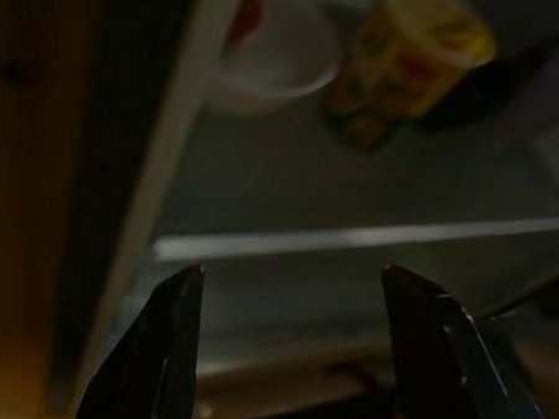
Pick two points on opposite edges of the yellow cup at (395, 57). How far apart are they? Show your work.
True span ≈ 7.3 cm
Edge pixels: (365, 20), (433, 105)
Span in the image = √((433 - 365)² + (105 - 20)²) = 109 px
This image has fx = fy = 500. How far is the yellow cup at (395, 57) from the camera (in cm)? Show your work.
Distance = focal length · true span / span in the image = 500 · 7.3 / 109 = 33.5 cm
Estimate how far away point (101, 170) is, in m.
0.190
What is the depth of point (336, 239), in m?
0.339
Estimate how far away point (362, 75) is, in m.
0.342
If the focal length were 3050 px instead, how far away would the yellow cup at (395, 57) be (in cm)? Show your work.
Distance = focal length · true span / span in the image = 3050 · 7.3 / 109 = 204.3 cm
